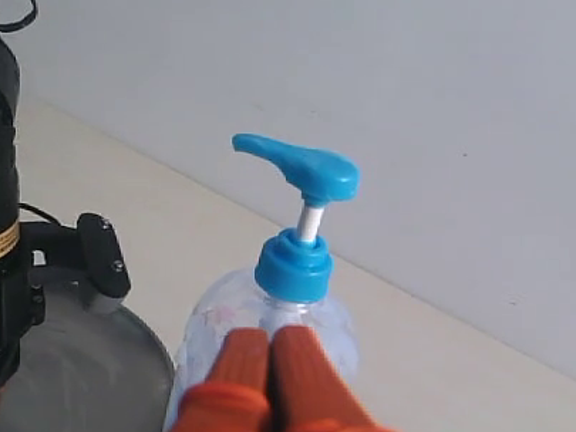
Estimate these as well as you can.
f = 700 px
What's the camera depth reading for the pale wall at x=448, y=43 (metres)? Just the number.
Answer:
0.616
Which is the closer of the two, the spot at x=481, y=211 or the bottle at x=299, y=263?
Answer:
bottle at x=299, y=263
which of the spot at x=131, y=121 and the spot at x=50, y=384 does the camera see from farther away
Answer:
spot at x=131, y=121
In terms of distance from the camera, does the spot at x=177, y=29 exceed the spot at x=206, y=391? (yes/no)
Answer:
yes
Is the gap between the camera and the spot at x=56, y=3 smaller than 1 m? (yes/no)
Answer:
yes
